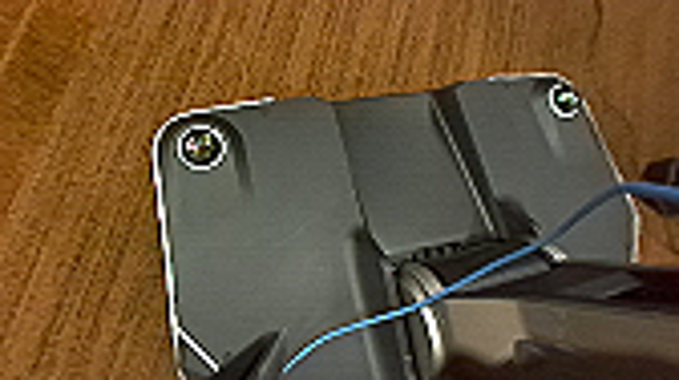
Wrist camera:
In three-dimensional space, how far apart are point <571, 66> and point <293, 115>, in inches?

Roughly 35.1 in.

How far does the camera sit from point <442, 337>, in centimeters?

Approximately 33.0 cm.

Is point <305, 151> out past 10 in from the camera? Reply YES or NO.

YES

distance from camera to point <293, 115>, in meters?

Depth: 0.468 m.

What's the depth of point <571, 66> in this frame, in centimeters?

The camera is 98.7 cm from point <571, 66>.

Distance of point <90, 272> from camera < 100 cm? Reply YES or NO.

YES

